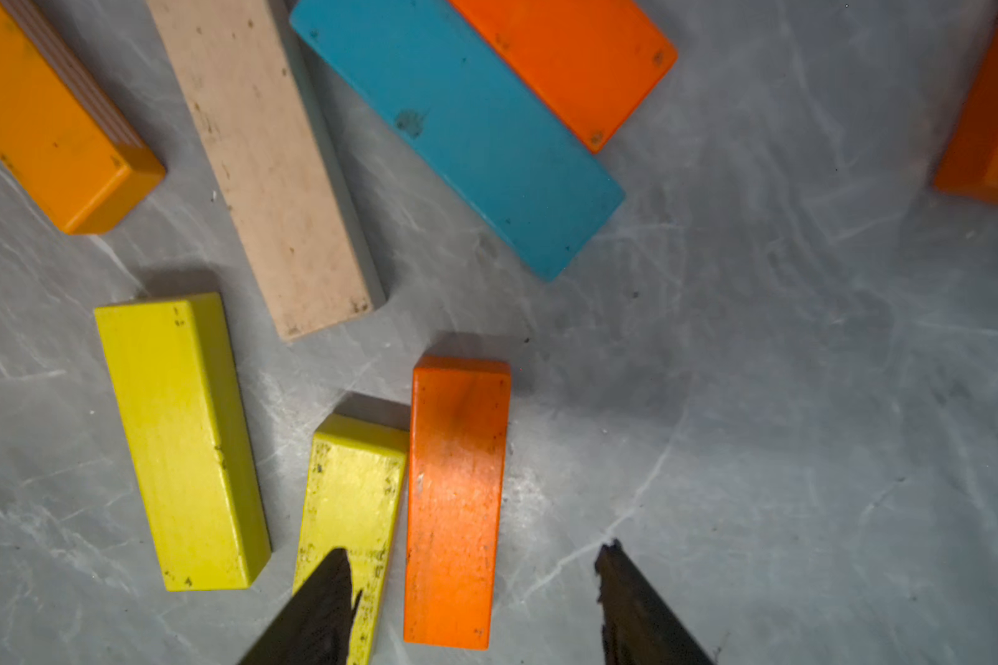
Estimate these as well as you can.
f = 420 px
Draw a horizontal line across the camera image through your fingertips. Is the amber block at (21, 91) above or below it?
Above.
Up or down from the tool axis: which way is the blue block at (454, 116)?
Up.
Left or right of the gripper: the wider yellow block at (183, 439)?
Left.
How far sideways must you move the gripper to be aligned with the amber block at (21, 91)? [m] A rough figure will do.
0.12 m to the left.
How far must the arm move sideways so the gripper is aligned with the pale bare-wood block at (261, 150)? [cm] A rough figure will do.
6 cm to the left.
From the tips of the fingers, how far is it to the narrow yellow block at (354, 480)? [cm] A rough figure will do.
5 cm.
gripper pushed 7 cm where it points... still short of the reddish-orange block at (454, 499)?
No.
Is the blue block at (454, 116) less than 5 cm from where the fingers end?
No.
